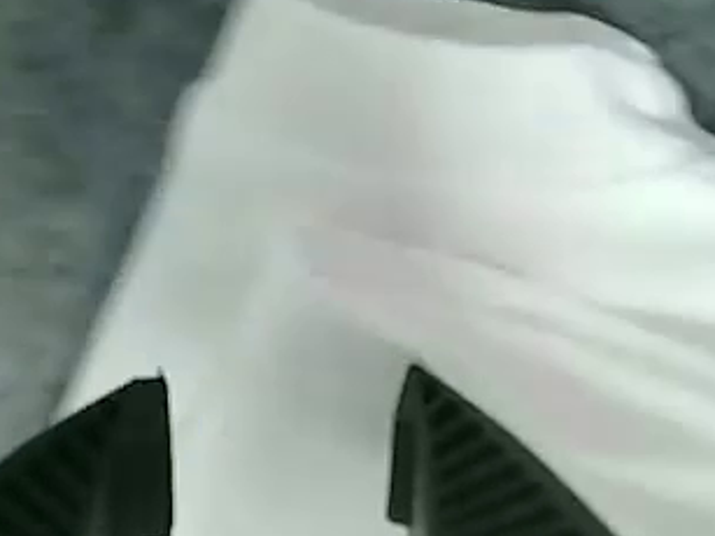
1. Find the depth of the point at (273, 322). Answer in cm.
16.7
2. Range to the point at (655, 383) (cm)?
16.0
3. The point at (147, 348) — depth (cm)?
17.2
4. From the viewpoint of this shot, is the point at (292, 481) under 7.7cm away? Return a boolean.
false
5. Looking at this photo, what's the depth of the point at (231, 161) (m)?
0.165
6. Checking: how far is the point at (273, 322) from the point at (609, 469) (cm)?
5.4
